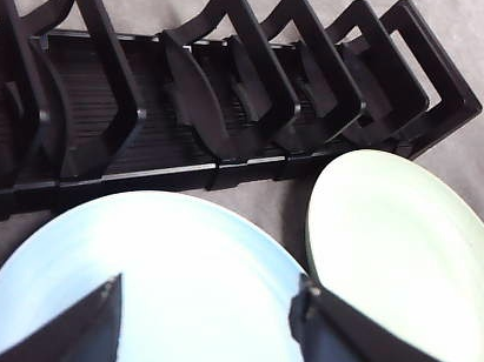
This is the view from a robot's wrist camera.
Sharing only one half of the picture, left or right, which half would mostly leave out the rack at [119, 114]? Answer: right
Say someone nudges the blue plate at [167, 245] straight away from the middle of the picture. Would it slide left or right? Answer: left
